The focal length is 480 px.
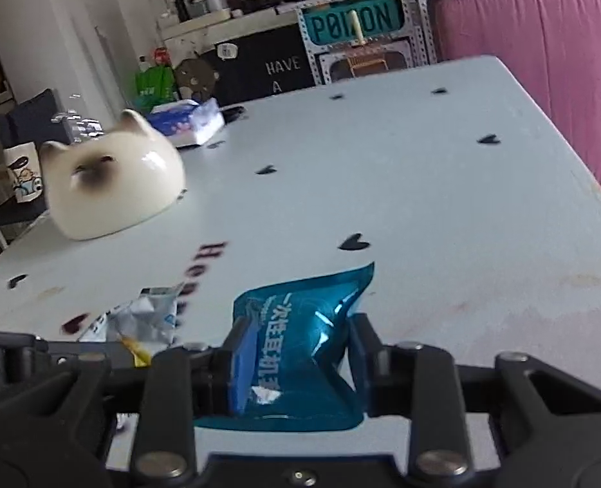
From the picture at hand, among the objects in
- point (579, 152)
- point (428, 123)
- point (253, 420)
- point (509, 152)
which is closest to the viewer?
point (253, 420)

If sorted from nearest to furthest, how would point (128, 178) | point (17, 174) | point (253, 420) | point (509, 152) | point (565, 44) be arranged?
point (253, 420)
point (509, 152)
point (128, 178)
point (565, 44)
point (17, 174)

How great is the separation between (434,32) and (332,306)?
5.256ft

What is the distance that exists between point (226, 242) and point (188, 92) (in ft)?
5.51

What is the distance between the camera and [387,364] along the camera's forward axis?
0.10m

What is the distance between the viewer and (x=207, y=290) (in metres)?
0.38

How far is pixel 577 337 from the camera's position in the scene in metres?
0.23

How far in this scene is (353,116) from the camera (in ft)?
2.10

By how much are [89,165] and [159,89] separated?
5.920 feet

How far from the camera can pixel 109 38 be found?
2.08 meters

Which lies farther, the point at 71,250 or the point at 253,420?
the point at 71,250

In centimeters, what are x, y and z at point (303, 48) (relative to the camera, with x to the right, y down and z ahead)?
(1.0, -74.0, 171.9)

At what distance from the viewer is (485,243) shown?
0.33m

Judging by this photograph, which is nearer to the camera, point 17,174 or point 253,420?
point 253,420

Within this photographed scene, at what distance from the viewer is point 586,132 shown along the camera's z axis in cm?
142.1

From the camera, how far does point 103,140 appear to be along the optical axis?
502mm

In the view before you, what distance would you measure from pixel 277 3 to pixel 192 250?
1.54 meters

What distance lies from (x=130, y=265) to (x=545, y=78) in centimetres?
144.6

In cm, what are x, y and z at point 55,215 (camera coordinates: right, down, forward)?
(-29.8, -3.1, 53.0)

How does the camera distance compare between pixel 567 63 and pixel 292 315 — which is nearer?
pixel 292 315

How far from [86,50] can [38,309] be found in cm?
191.3

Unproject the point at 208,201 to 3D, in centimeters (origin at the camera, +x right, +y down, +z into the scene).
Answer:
(-10.3, -4.7, 53.0)

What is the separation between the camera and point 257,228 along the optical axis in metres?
0.45
